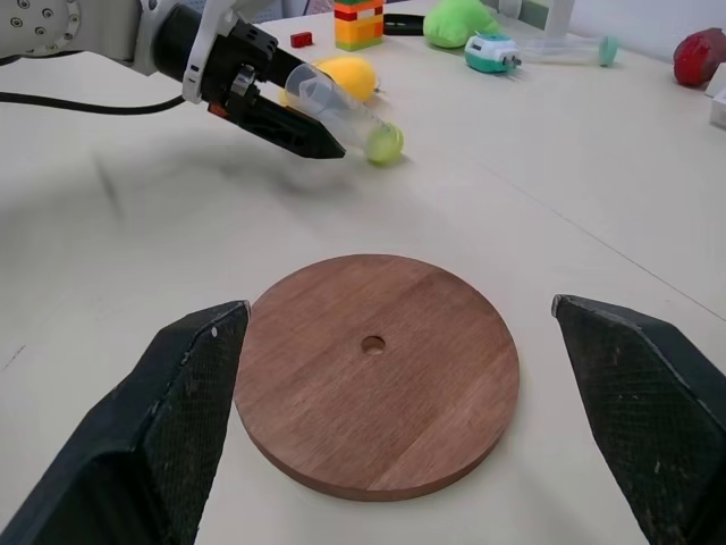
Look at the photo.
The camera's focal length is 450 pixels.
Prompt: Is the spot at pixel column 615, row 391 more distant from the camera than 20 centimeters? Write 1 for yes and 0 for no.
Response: 0

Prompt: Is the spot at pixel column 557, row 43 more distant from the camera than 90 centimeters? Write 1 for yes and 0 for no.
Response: 0

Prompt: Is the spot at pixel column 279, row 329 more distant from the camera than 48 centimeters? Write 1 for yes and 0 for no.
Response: 0

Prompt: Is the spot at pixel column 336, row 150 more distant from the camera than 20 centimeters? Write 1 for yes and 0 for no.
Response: 1

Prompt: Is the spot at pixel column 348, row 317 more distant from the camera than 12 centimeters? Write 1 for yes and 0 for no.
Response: 1

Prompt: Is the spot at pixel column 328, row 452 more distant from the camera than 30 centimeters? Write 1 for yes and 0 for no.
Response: 0

